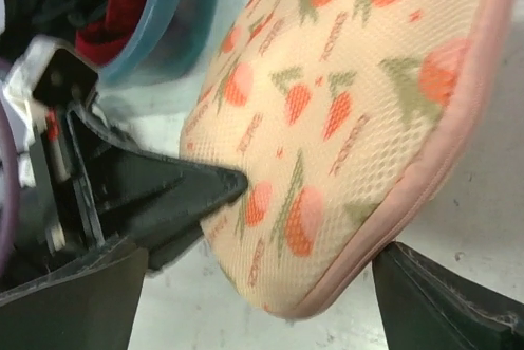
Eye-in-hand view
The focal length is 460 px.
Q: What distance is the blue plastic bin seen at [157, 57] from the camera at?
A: 0.417 m
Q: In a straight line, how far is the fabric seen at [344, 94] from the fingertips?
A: 0.069 m
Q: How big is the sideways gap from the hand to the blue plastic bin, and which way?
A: 0.094 m to the left
